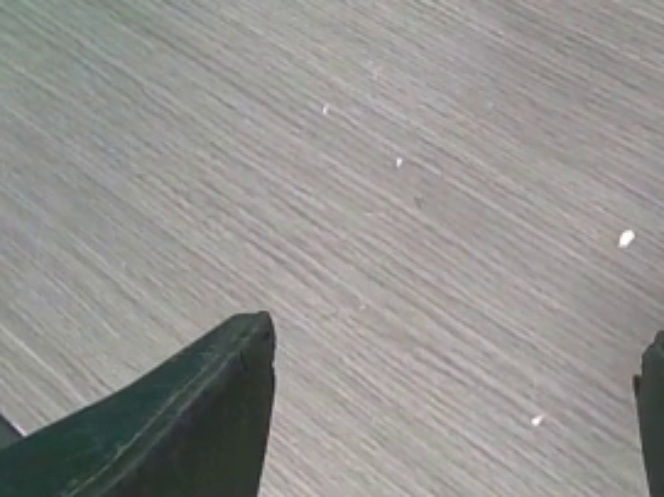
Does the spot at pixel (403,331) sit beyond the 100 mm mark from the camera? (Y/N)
Y.
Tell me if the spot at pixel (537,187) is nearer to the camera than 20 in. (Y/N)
Y.
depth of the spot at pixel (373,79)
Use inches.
Around 12.7 in.
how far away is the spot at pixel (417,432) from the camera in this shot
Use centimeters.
Around 30.9 cm.
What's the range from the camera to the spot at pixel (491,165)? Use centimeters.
Around 30.0 cm.
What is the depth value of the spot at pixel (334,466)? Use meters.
Around 0.324 m.
